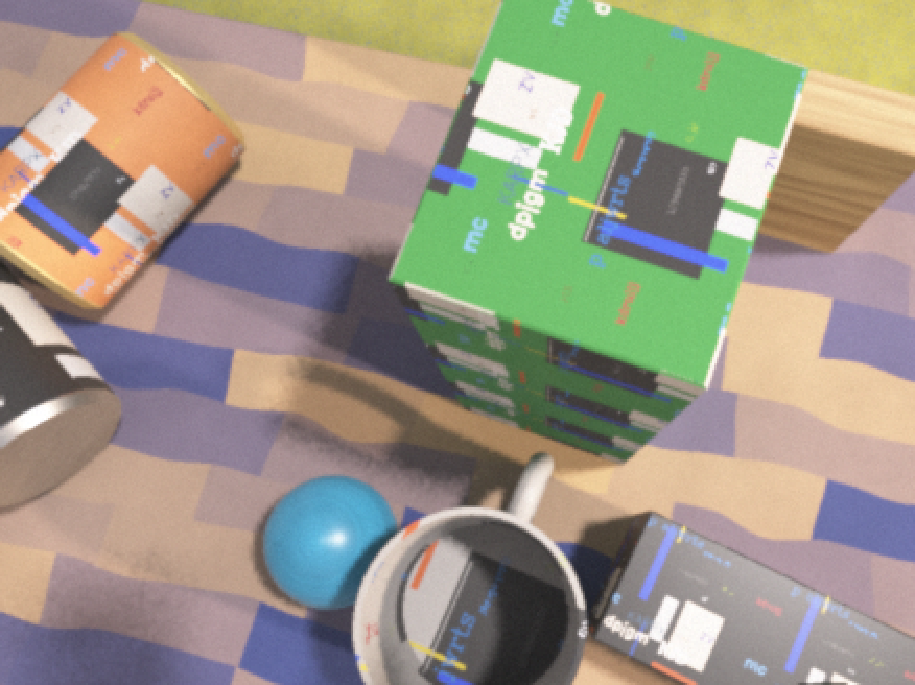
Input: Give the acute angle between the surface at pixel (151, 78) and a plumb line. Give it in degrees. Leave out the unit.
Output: 75
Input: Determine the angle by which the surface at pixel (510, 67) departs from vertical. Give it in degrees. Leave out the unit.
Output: 90
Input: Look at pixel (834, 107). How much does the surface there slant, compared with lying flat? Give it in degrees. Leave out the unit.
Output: 0
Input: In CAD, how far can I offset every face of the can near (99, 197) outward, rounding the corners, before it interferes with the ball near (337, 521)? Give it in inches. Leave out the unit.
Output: 5.0
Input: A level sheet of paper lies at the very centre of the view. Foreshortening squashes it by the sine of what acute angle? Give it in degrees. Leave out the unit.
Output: 76
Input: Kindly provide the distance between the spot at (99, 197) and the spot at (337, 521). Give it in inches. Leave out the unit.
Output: 6.9
